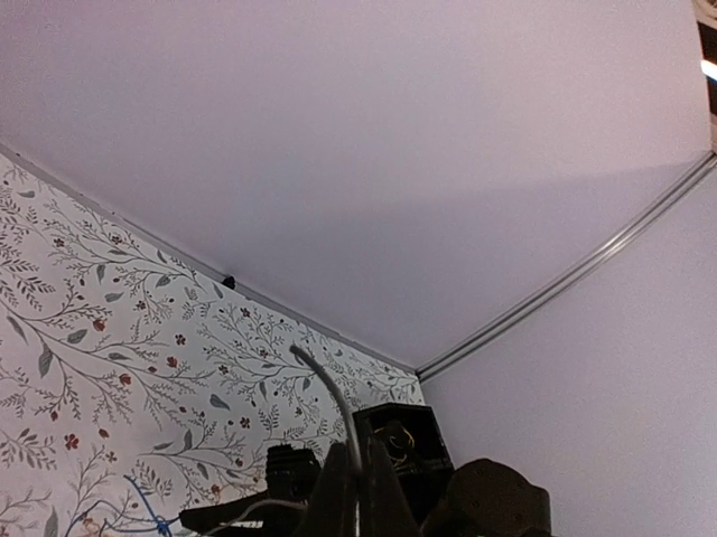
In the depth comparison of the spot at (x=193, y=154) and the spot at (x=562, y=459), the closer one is the spot at (x=193, y=154).
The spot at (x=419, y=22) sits 0.406 meters from the camera.
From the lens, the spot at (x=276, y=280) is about 0.671 meters away.
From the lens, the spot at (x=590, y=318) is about 0.725 meters away.
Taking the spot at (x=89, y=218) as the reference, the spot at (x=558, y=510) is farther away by 0.117 meters.
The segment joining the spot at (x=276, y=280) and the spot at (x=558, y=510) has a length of 0.717 meters.
